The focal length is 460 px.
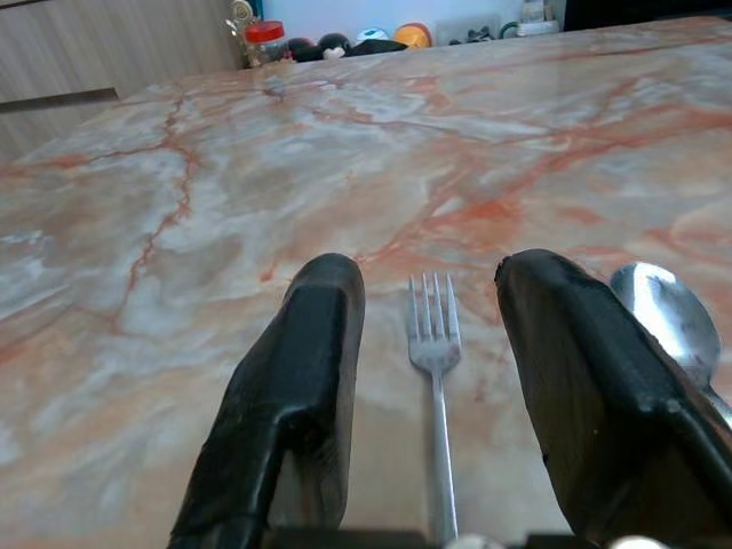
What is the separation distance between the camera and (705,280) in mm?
216

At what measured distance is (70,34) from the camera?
786 mm

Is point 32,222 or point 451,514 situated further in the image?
point 32,222

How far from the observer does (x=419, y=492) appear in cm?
15.5

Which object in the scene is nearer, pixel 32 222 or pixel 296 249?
pixel 296 249

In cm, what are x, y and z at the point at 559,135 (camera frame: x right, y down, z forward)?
(15.8, -11.2, 37.1)

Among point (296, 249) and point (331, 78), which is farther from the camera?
point (331, 78)

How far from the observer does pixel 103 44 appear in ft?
2.631

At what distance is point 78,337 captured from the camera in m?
0.252

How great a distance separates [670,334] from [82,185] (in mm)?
490

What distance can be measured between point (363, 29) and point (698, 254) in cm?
117.4

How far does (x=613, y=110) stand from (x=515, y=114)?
83mm

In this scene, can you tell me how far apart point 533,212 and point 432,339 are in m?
0.126

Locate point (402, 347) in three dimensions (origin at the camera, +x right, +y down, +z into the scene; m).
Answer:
(0.016, 0.034, 0.209)

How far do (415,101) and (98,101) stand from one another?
0.678m

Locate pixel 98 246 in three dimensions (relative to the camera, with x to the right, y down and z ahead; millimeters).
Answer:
(-200, -19, 336)

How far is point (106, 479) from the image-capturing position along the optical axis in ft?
0.583

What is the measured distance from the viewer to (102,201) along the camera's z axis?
404mm

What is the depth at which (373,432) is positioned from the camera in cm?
17.6

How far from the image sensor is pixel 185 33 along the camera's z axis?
3.250 feet

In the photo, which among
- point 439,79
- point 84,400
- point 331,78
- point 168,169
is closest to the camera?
point 84,400

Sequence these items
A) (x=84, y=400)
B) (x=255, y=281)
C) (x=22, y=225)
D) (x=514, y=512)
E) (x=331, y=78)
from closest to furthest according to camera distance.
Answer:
(x=514, y=512), (x=84, y=400), (x=255, y=281), (x=22, y=225), (x=331, y=78)

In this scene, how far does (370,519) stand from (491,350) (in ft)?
0.287
